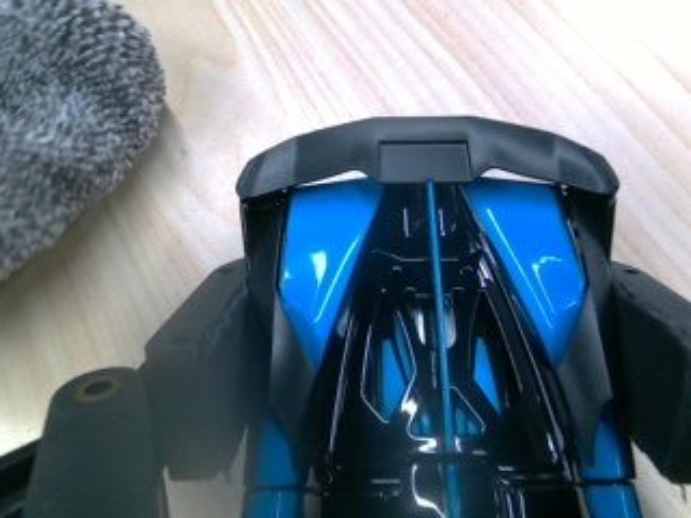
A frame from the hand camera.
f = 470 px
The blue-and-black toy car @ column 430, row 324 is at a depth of 73 millimeters.
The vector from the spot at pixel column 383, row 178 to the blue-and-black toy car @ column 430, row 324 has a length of 25 millimeters.
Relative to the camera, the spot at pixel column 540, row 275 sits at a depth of 71 millimeters.
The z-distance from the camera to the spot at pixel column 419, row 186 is 78 millimeters.
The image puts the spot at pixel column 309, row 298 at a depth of 74 millimeters.
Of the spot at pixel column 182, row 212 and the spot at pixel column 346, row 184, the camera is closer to the spot at pixel column 346, row 184.
